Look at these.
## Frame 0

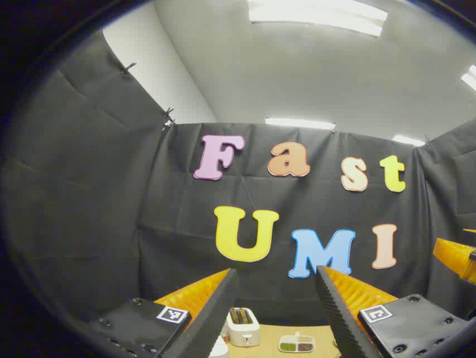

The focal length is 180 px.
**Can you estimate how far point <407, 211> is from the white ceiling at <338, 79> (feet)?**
6.6

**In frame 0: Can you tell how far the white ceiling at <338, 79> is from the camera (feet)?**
5.6

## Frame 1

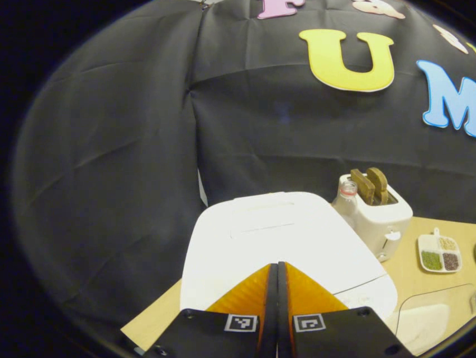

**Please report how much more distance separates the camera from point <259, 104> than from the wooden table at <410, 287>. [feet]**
1.5

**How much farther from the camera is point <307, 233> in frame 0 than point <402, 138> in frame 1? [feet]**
1.5

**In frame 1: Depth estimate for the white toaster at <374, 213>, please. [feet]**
0.9

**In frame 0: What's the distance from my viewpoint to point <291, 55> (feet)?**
5.3

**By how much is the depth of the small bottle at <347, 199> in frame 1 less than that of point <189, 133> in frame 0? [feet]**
3.2

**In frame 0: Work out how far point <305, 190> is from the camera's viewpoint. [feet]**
3.0

